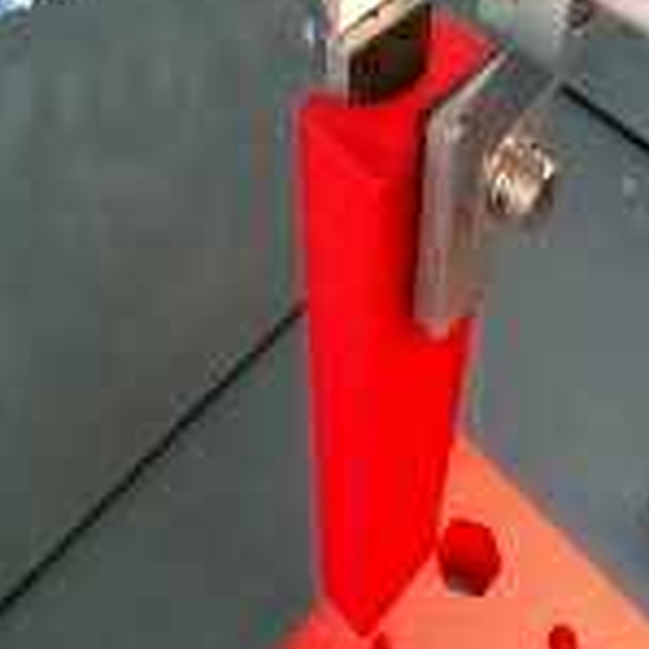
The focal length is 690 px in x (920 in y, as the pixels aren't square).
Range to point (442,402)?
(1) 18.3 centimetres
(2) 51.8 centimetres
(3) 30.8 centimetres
1
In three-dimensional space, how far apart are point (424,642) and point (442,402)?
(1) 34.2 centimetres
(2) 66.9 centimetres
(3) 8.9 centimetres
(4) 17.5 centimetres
4
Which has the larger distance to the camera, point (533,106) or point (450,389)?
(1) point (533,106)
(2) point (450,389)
2
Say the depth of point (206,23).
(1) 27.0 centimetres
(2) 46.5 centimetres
2
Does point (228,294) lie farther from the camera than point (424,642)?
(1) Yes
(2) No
1
